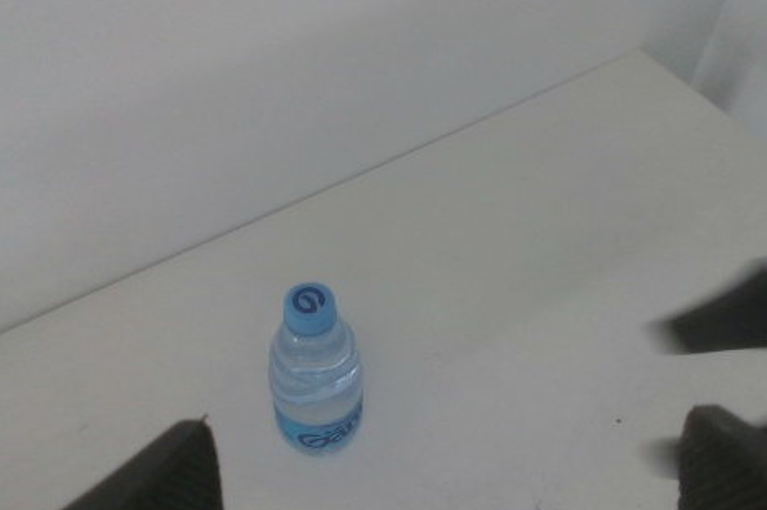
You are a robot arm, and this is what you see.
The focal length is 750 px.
required lateral move for the bottle seen at x=314, y=359 - left
TCP to the bottle seen at x=314, y=359 along tool axis - 32 centimetres
